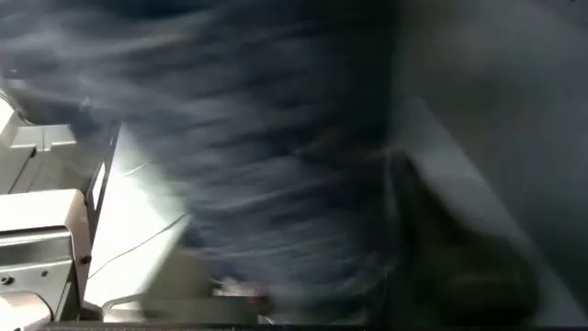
Between point 575,158 and point 450,101, how far is it? Measure in mm. Just the number. Answer: 84
Depth of point 450,101 minus depth of point 575,158? Measure in mm. Just the number. Answer: 50
Checking: how far is point 520,91 from my camera right now? Measure in mm. Just the number. Answer: 223
Distance, point 520,91 to point 558,42? Measure in mm. Just the number. Answer: 75
